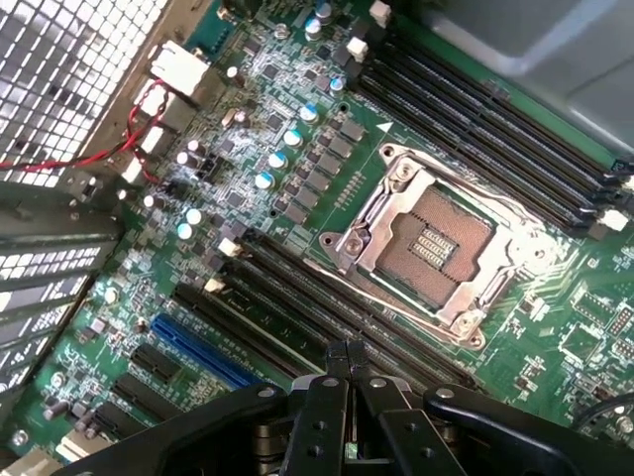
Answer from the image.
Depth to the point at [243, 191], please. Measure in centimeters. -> 20.9cm
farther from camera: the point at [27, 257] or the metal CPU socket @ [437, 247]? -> The metal CPU socket @ [437, 247]
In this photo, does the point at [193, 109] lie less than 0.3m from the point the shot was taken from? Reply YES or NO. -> YES
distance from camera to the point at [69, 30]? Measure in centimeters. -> 13.3cm
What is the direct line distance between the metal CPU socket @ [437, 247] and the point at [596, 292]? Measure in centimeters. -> 8.4cm
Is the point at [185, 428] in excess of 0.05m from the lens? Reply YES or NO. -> YES
